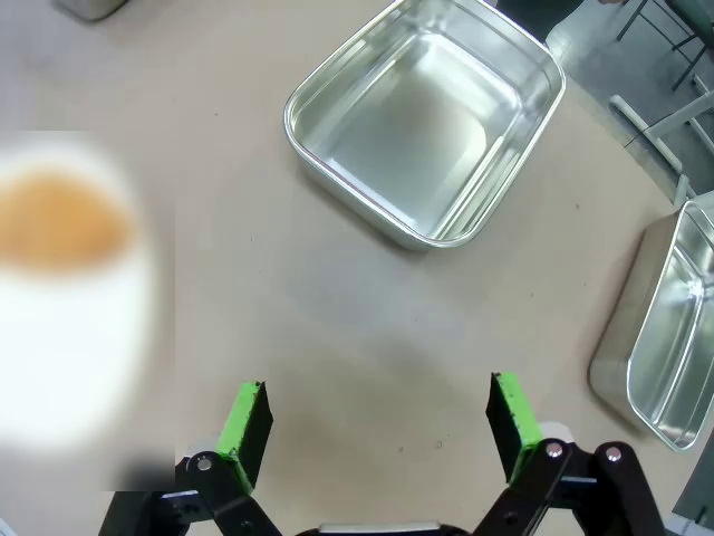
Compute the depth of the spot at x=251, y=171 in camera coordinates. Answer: ~25.4 cm.
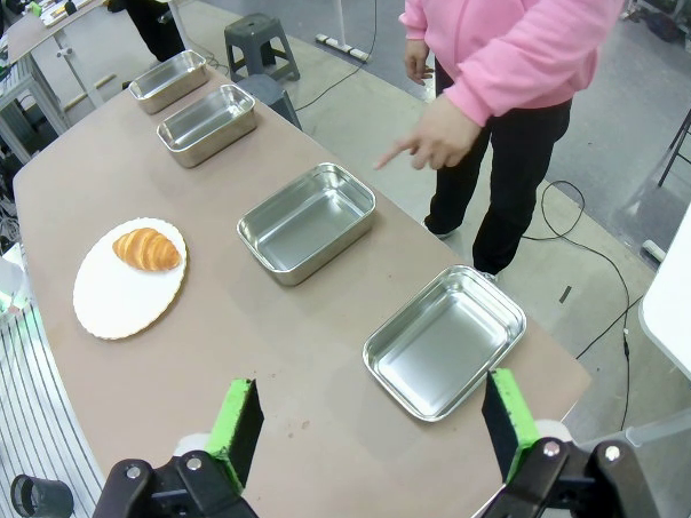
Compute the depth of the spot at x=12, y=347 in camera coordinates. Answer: ~73.3 cm.
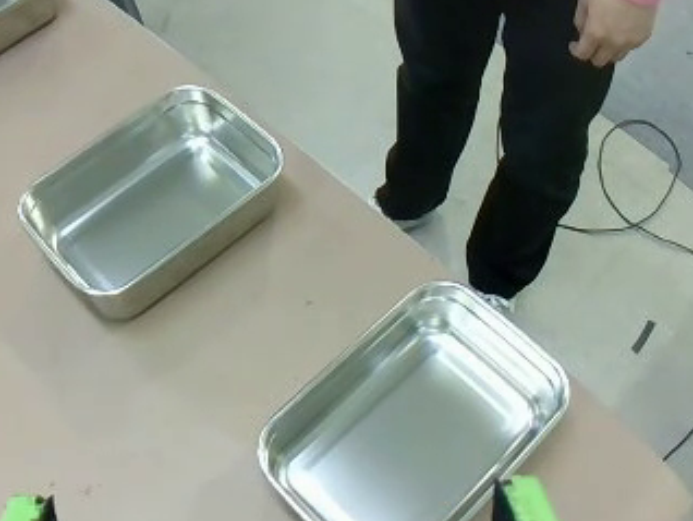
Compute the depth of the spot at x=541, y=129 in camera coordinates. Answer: ~113.6 cm.
